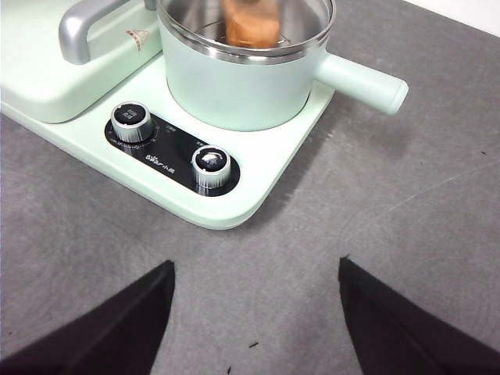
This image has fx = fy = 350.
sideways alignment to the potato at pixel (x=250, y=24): left: 0.6 centimeters
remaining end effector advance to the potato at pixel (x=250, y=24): 23.6 centimeters
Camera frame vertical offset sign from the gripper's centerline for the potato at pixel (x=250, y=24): up
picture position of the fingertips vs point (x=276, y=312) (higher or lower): higher
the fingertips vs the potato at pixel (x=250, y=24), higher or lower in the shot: lower
